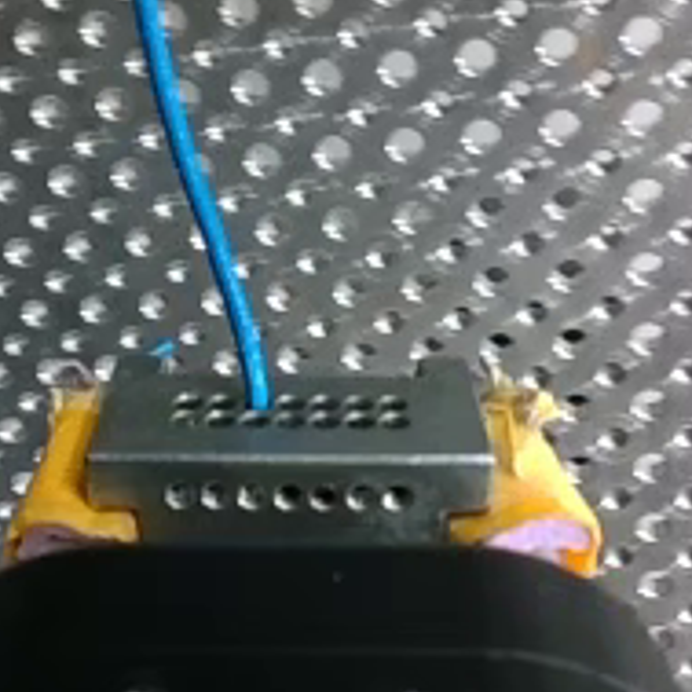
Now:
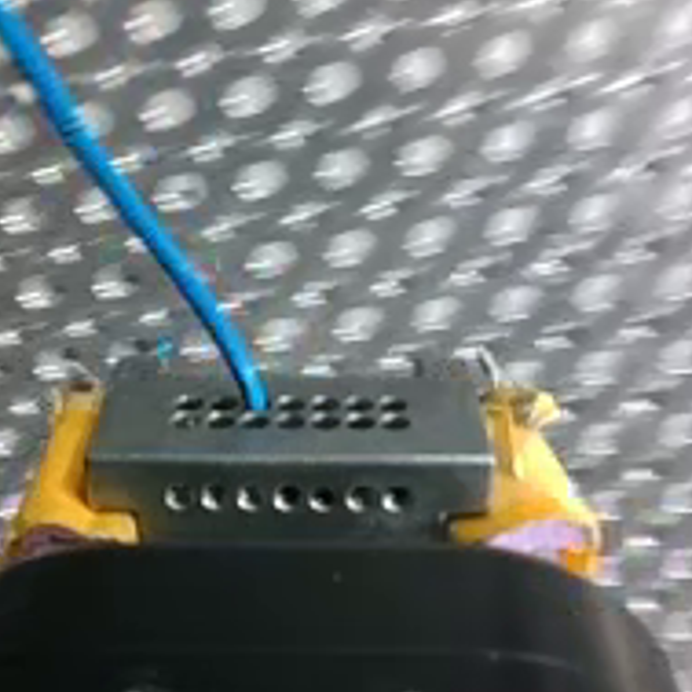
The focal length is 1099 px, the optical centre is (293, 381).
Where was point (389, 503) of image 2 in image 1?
moved
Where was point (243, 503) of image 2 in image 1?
moved
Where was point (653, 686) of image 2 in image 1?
on the gripper
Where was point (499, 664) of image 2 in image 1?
on the gripper
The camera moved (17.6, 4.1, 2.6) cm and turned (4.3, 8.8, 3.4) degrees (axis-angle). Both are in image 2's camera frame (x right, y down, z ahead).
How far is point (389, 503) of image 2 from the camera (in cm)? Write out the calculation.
Match in image 1: it moved, so can't triangulate
Depth ≈ 12.0 cm
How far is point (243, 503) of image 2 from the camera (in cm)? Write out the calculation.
Match in image 1: it moved, so can't triangulate
Depth ≈ 12.0 cm
